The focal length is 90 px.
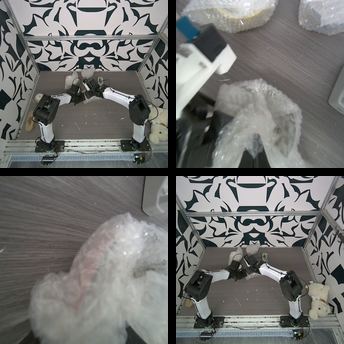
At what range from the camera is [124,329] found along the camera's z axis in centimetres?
6.7

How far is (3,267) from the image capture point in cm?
6.3

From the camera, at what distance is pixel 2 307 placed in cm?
6.7

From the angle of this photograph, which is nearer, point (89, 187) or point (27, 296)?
point (27, 296)

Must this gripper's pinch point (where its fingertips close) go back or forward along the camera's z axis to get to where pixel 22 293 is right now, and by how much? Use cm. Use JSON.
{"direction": "back", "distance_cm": 2.3}

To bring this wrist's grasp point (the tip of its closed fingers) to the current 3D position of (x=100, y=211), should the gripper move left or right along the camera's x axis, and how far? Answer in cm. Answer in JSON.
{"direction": "right", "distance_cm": 2.4}

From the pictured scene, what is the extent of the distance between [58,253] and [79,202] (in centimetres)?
5.2

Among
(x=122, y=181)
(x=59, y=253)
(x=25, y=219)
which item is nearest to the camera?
(x=25, y=219)

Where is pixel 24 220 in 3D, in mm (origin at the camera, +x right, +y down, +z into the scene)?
(-44, -27, 67)

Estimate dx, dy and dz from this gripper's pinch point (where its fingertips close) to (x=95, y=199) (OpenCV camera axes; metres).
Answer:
(0.017, -0.111, 0.007)

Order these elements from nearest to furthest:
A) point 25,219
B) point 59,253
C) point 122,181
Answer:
point 25,219, point 59,253, point 122,181

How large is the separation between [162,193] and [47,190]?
0.193m

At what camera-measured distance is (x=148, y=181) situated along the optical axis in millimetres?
170

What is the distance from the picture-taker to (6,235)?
61 mm

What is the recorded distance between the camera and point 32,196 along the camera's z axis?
67mm

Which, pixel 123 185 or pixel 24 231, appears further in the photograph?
pixel 123 185

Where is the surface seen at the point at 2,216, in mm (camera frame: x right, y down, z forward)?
(-54, -27, 58)

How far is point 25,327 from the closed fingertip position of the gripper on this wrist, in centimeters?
4.9

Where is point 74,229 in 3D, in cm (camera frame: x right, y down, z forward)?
(-0.9, -2.9, 9.3)

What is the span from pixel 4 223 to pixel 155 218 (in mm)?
288

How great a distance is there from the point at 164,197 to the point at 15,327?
259 millimetres

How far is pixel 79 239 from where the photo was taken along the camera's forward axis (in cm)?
9.8

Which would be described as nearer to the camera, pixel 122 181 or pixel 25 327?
pixel 25 327

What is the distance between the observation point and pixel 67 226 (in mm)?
88

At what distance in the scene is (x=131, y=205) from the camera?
156 mm

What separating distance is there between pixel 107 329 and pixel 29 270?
70 millimetres

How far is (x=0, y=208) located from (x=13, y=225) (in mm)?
11
